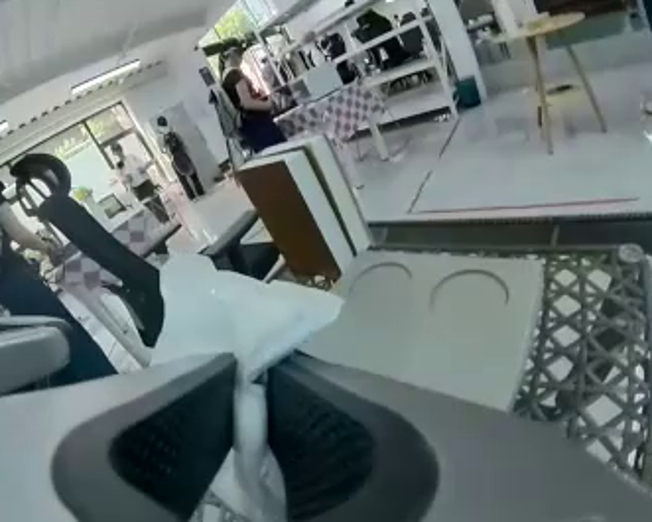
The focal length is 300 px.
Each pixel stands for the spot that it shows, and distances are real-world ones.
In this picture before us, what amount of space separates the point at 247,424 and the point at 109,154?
4.779 meters

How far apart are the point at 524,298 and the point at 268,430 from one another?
27.0 centimetres

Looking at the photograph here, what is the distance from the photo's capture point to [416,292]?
344 mm

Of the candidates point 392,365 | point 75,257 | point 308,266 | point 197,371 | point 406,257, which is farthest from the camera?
point 75,257

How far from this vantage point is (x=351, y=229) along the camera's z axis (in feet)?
1.580

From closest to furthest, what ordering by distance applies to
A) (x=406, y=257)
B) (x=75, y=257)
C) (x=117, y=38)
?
1. (x=406, y=257)
2. (x=75, y=257)
3. (x=117, y=38)

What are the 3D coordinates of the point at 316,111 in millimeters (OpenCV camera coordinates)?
(-42, -1121, 2066)

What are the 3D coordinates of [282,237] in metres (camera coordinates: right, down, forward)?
(-0.075, -0.041, 0.517)

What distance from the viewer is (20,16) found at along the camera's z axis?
45.83 inches

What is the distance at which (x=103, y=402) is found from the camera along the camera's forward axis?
59 millimetres

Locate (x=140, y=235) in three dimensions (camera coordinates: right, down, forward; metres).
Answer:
(-1.003, -0.116, 1.412)

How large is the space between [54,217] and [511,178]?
86.25 inches

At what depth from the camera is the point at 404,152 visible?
8.733ft

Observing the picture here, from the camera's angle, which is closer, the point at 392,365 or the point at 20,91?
the point at 392,365

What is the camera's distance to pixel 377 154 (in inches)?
114.38

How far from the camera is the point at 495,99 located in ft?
8.913

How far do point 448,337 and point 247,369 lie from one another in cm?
23.6

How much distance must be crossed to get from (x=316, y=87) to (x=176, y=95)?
9.366ft

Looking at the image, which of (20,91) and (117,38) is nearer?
(20,91)

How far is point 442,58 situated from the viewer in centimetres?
266.6

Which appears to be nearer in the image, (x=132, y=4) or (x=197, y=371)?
(x=197, y=371)

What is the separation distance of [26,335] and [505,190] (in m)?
1.997

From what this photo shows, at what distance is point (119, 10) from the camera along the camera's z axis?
208.8 centimetres
